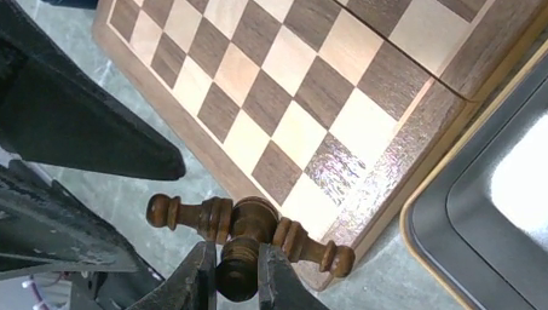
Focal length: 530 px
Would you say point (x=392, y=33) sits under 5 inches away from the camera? no
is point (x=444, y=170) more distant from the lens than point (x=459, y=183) no
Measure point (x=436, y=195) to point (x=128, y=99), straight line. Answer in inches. About 11.4 inches.
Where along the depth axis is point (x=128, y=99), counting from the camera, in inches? About 17.9 inches from the camera.
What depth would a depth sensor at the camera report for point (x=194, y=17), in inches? Looks like 14.0 inches.
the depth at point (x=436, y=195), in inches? Estimated at 10.2 inches.
